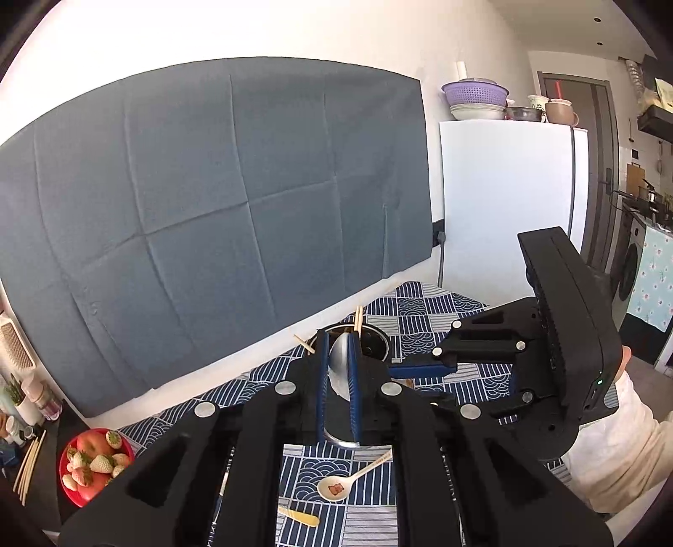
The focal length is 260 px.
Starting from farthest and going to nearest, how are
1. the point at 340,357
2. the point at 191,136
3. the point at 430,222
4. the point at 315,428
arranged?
the point at 430,222 → the point at 191,136 → the point at 340,357 → the point at 315,428

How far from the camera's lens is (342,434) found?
1.052ft

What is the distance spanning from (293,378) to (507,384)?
45.7 centimetres

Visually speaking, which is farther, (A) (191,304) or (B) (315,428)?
(A) (191,304)

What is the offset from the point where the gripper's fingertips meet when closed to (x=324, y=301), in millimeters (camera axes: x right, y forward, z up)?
(-26, 517, -35)

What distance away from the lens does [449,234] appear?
87.4 centimetres

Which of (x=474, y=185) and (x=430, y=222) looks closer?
(x=474, y=185)

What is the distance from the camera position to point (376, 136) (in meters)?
0.590

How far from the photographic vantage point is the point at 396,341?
0.528 meters

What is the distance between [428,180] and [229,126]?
619 mm

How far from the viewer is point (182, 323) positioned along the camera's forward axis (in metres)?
0.439

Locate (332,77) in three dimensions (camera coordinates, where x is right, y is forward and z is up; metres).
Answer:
(-0.007, 0.466, 0.448)

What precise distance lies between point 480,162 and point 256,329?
0.800 meters

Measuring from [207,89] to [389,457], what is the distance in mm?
662

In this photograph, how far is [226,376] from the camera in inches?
18.62

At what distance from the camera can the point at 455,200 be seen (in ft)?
2.635

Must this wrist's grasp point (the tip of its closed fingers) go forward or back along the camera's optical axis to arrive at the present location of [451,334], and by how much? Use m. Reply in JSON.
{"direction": "forward", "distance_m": 0.049}

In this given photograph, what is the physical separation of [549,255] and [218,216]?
1.551ft

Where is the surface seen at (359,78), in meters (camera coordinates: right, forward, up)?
(0.061, 0.506, 0.484)

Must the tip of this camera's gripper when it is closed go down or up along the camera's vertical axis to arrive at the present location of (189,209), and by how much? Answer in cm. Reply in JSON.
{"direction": "up", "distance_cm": 14.8}

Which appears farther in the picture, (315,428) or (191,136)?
(191,136)

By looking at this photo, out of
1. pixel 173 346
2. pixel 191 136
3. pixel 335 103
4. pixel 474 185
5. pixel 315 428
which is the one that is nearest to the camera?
pixel 315 428

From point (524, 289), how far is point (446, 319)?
387 mm

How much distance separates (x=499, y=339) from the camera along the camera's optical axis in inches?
6.18

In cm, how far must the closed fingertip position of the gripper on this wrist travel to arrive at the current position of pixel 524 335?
13.0

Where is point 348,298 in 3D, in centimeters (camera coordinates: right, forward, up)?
(3.6, 69.5, -6.7)

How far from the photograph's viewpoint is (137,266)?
0.358m
